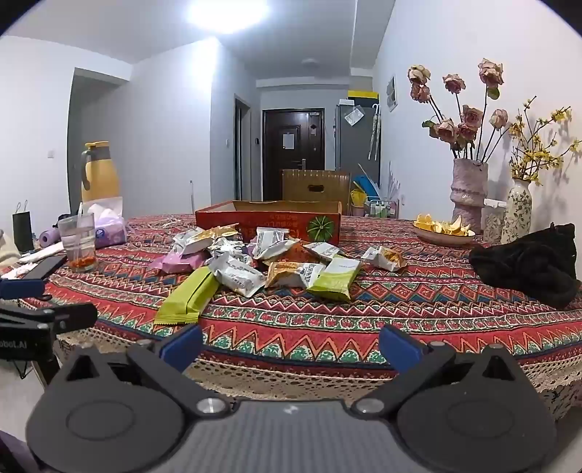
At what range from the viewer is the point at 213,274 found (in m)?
0.35

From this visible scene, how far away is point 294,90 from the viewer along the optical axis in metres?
4.34

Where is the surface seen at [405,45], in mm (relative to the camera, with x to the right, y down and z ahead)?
(865, -1669, 1446)

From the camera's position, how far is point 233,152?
11.887ft

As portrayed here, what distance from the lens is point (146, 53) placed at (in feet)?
7.79

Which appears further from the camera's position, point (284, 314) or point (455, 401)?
point (284, 314)

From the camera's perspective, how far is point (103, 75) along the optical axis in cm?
214.0

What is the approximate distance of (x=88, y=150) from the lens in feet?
2.01

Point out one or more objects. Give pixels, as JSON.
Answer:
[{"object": "black cloth", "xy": [527, 265]}]

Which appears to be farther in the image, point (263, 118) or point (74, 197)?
point (263, 118)

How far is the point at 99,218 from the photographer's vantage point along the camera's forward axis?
1.898 ft

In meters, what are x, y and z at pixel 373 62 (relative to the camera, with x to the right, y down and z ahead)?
(1.102, -2.732, 2.833)

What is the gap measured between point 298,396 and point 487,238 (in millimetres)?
701

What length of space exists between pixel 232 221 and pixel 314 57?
4.01 m

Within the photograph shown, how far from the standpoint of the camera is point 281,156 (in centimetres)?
486.5

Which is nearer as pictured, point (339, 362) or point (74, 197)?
point (339, 362)

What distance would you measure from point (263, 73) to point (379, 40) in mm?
2353

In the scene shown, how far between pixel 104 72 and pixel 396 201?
3.74 metres
